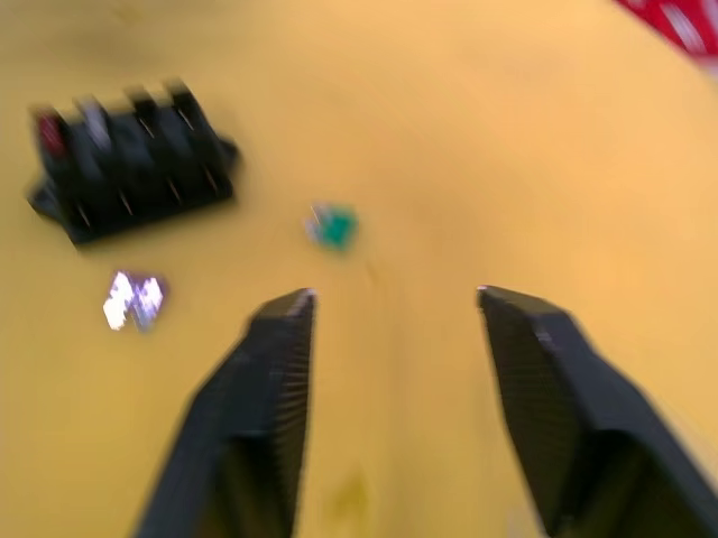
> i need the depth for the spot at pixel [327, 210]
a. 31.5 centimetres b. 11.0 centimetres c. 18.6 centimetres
c
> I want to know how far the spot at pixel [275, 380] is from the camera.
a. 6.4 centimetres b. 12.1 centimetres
a
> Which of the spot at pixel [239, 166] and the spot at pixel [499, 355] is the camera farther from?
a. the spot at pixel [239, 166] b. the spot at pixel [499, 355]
a
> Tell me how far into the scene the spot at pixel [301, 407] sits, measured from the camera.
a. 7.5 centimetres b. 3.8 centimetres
a
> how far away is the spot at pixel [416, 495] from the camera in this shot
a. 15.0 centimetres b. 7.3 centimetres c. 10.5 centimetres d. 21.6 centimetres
c
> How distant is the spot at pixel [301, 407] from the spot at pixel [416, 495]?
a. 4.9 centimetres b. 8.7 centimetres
a
